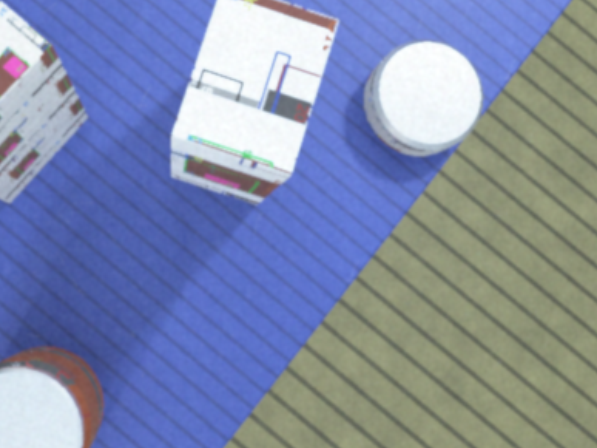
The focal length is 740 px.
The jar near (23, 428) is how far from the camera? Use millimetres. Roughly is fine. Digits only.
417
The box near (250, 95) is how far from the camera? Use millimetres. Roughly is fine. Digits only.
404
The can near (423, 98) is how far from the camera? Use millimetres. Roughly is fine. Digits only.
554
